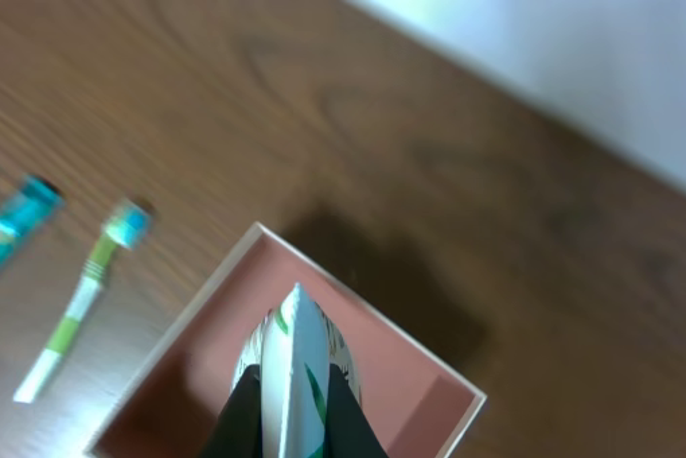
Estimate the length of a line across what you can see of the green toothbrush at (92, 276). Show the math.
True span ≈ 19.4 cm
Edges: (13, 398), (138, 208)
Apparent span = sqrt((138 - 13)^2 + (398 - 208)^2) = 227 px
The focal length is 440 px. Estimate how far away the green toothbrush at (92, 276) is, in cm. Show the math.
Distance from the camera = focal length * true span / apparent span = 440 * 19.4 / 227 = 37.6 cm
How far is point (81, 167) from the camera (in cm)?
40.1
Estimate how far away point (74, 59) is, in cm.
41.7
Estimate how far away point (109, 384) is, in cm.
37.2
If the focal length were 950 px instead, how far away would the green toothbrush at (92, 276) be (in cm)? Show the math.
Distance from the camera = focal length * true span / apparent span = 950 * 19.4 / 227 = 81.2 cm
